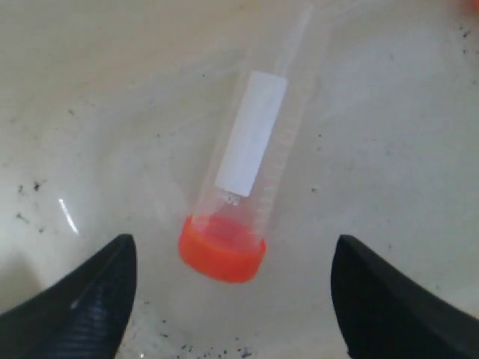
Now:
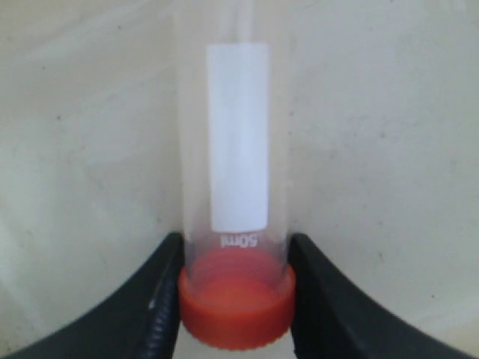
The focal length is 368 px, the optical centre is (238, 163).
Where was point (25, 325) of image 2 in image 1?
hidden
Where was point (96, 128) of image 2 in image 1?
[183, 152]
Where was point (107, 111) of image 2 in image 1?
[191, 140]
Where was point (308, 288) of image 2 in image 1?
on the gripper
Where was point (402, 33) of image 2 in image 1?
[397, 88]
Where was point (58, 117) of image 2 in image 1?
[158, 144]
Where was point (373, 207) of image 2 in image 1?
[381, 215]
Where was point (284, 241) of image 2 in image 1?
moved
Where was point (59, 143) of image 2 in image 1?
[157, 162]
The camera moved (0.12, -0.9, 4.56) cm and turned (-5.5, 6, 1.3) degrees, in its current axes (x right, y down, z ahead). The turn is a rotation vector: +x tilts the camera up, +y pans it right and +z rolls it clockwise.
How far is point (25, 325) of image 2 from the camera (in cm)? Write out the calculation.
In image 1: hidden, so can't triangulate
Depth by eye ≈ 13.2 cm
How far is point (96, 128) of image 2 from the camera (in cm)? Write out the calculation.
In image 1: (183, 152)
Lens distortion: small
With the camera's turn undone = (183, 152) rotated by (5.5, -6, -1.3) degrees = (142, 118)
Parallax in x = 142 - 96 = 46 px
Pixels from centre = 142 - 238 = -96 px
Depth = (focal length · move right - pixels from centre · move ahead) / parallax = (368 · 0.12 - (-96) · 4.56) / 46 = (44.16 - (-437.76)) / 46 = 481.92 / 46 = 10.5 cm
